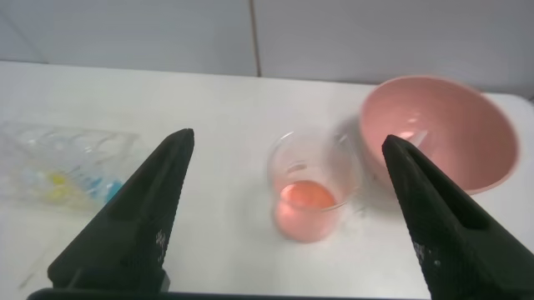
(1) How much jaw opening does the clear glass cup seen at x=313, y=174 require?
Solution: About 109 mm
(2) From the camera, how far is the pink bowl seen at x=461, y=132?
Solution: About 312 mm
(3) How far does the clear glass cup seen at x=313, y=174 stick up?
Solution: About 41 mm
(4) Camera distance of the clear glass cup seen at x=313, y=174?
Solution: About 313 mm
